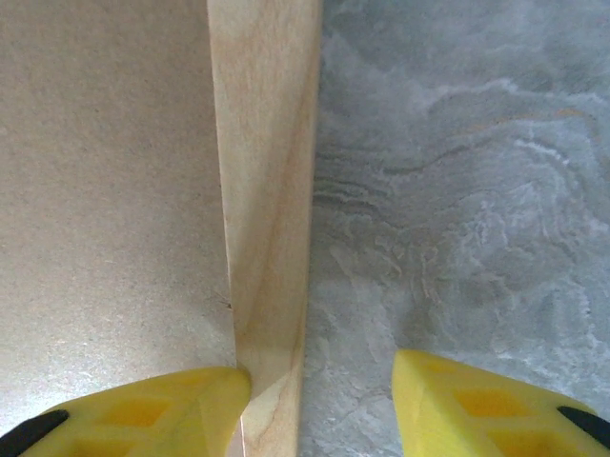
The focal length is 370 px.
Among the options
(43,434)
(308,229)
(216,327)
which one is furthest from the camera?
(216,327)

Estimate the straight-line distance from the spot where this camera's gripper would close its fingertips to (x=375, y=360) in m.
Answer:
0.021

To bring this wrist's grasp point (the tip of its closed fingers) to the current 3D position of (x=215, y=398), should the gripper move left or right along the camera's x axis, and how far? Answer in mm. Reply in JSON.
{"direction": "left", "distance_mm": 21}

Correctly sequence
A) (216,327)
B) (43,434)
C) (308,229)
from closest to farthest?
(43,434)
(308,229)
(216,327)

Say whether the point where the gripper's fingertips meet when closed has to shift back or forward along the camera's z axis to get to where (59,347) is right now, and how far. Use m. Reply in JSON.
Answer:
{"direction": "forward", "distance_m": 0.019}

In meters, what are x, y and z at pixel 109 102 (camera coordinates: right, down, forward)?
(-0.039, -0.025, 0.073)

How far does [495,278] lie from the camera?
8.6cm

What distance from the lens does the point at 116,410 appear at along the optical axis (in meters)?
0.069

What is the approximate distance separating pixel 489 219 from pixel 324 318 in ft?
0.153

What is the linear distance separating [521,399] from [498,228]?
3.4 cm

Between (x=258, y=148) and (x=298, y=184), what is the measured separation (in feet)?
0.036

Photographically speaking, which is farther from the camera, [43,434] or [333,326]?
[333,326]

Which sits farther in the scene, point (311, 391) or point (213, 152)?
point (311, 391)

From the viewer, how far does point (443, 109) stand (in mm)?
69

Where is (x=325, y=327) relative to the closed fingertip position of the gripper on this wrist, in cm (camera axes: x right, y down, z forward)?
(0.4, -0.9, 0.6)

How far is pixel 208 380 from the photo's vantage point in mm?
80

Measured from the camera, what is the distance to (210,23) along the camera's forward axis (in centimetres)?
6.3

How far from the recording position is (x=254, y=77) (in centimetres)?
6.8

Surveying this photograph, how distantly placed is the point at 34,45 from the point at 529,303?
0.389 feet

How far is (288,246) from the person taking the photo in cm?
8.4

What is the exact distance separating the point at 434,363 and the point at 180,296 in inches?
2.53

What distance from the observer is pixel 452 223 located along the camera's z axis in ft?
0.263

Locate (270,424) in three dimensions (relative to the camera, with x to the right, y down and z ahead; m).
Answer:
(-0.010, 0.057, 0.107)

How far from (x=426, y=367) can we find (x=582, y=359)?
50 mm

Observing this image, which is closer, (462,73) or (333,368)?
(462,73)

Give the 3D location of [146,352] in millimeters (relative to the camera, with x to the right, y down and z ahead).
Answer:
(-47, 37, 109)

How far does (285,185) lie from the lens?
77mm
